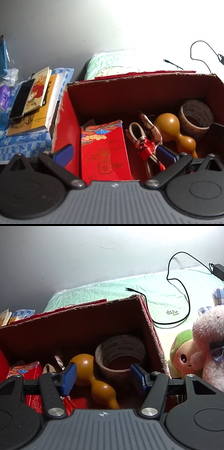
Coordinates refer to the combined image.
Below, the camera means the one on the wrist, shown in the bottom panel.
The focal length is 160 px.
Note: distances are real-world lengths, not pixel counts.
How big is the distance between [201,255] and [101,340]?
0.570 metres

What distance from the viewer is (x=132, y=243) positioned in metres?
0.505

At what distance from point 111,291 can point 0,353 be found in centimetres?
39.9

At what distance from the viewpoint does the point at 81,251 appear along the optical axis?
0.520 m

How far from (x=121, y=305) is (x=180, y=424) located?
0.697 ft

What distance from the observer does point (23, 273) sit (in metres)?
0.557

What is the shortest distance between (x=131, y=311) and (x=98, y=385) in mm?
129

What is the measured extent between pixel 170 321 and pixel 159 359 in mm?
243

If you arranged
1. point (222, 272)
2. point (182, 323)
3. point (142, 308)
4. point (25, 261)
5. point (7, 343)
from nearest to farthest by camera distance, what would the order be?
1. point (142, 308)
2. point (7, 343)
3. point (182, 323)
4. point (222, 272)
5. point (25, 261)

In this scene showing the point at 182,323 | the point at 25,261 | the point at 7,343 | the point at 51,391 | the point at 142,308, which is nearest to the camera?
the point at 51,391

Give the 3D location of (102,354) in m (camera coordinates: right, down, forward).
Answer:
(-0.017, 0.030, 0.281)

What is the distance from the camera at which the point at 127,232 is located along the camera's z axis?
1.563ft

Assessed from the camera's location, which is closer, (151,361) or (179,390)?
(179,390)

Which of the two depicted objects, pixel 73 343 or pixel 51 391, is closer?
pixel 51 391

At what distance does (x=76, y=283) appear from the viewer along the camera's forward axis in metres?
0.610

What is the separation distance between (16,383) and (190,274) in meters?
0.628

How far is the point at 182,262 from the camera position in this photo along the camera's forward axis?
1.806 feet

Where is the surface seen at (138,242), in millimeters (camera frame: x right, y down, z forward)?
(103, -347, 501)

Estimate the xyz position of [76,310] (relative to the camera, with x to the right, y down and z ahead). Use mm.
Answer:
(-56, -44, 246)

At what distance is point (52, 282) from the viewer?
59.9 centimetres

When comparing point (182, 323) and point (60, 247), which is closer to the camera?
point (182, 323)

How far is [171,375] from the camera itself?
0.867 ft

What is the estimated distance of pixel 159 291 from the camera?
47.7cm
